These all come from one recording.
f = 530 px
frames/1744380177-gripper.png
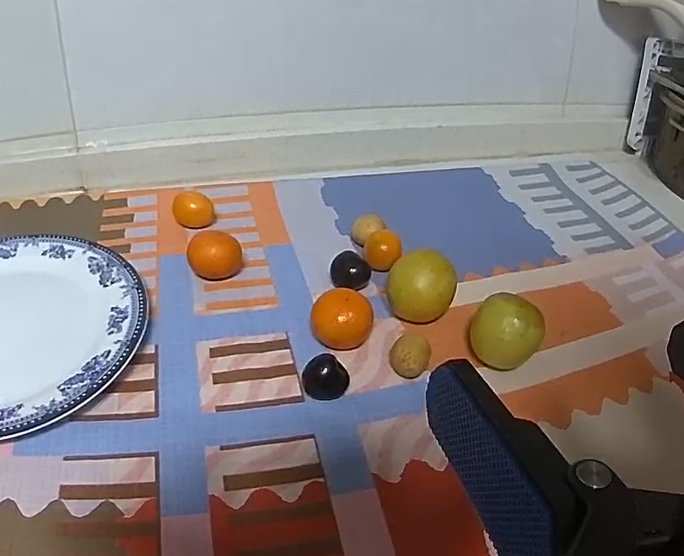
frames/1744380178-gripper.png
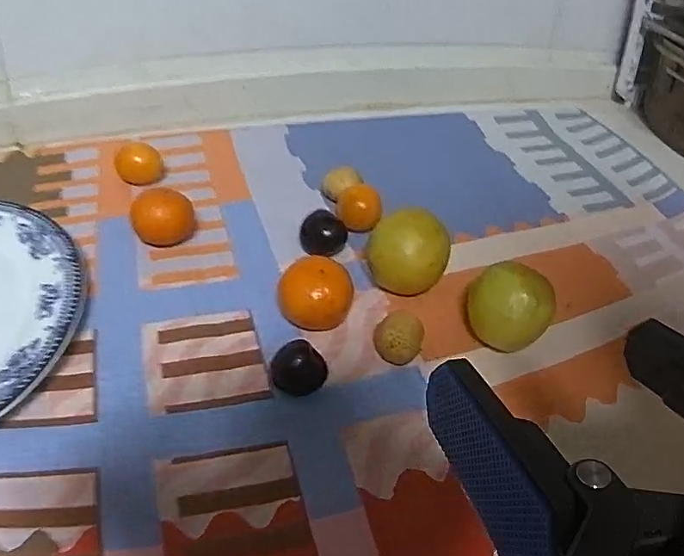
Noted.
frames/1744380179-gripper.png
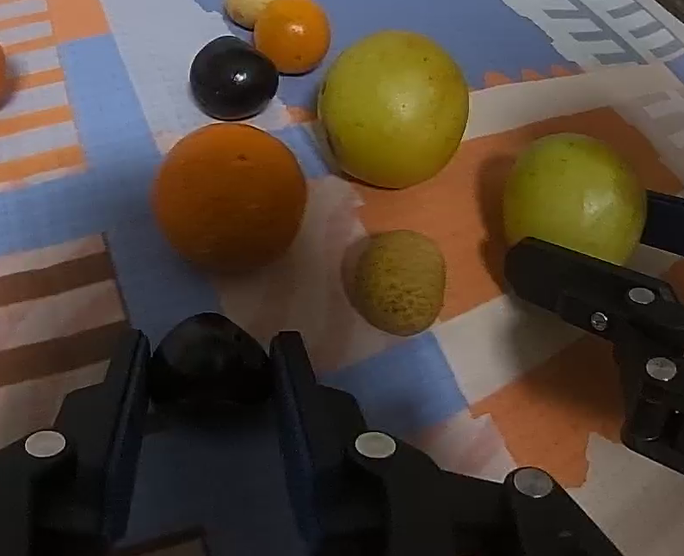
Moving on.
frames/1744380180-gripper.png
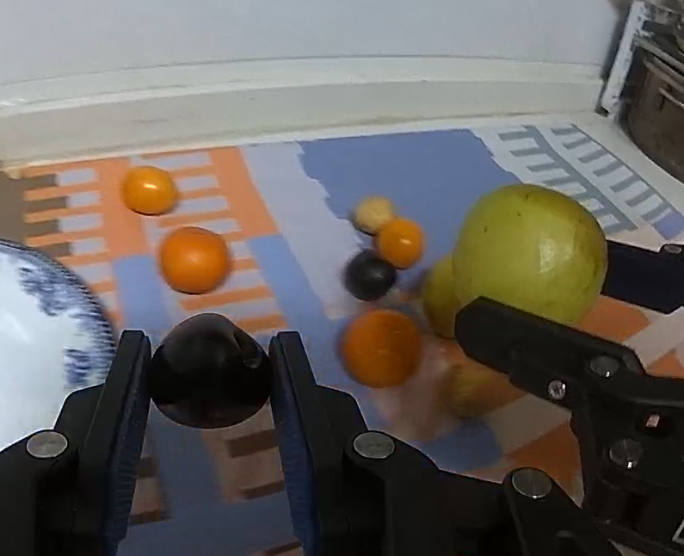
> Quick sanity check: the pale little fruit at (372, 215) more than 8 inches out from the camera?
Yes
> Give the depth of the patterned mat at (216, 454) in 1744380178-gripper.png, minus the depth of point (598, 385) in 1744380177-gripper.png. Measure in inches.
-4.3 inches
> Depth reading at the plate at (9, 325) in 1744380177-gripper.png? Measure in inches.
12.7 inches
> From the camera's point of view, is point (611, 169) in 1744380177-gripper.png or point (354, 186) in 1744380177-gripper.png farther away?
Point (611, 169) in 1744380177-gripper.png
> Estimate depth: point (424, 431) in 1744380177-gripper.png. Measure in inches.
11.8 inches
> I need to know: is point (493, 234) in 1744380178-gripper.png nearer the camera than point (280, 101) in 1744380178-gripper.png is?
Yes
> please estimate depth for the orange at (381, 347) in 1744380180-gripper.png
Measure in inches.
10.1 inches
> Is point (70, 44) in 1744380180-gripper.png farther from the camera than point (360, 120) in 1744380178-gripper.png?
No
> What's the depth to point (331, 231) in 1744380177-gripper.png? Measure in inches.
18.2 inches
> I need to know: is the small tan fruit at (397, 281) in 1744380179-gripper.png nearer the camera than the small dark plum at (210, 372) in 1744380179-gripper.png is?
No
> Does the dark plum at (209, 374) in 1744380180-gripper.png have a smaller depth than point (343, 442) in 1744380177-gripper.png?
Yes
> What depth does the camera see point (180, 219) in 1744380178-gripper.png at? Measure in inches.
12.4 inches
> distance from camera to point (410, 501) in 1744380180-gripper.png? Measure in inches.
2.7 inches
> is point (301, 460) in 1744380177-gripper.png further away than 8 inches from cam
Yes
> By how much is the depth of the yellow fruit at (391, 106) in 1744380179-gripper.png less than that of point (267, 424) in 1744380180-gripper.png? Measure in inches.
3.9 inches
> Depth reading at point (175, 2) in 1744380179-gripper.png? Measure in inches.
8.4 inches
